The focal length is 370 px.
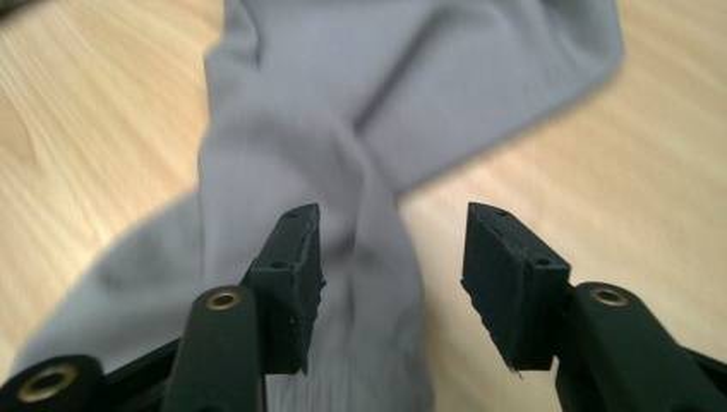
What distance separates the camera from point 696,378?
0.160 feet

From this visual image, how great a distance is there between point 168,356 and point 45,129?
0.159 meters

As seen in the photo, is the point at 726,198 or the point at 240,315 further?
the point at 726,198

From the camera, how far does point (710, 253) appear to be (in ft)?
0.477

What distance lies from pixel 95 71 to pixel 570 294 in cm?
21.5

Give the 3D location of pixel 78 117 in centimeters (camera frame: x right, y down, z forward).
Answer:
(-12.9, -4.0, 16.8)

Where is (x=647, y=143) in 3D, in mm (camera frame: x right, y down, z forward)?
(128, -28, 166)

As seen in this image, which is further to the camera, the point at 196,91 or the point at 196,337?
the point at 196,91

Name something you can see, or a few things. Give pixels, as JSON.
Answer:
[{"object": "trouser leg", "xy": [360, 103]}]

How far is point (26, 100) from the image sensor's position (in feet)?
0.562

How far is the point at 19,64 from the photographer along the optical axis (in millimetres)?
179

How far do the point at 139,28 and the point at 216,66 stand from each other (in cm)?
5.1

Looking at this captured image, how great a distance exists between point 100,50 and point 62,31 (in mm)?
25

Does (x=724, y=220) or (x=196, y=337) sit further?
(x=724, y=220)

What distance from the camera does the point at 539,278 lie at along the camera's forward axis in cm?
6.9

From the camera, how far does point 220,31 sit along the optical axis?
0.622ft

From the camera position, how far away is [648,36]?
0.190 m

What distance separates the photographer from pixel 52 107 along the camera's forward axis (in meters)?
0.169
